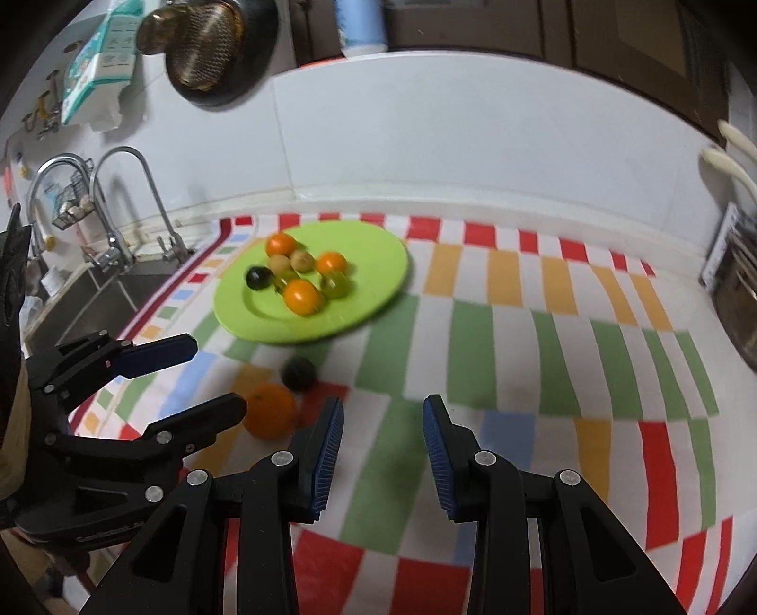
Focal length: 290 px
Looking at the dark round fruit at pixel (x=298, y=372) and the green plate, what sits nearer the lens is the dark round fruit.
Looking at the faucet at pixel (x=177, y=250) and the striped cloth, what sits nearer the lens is the striped cloth.
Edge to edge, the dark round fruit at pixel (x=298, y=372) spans 0.026 metres.
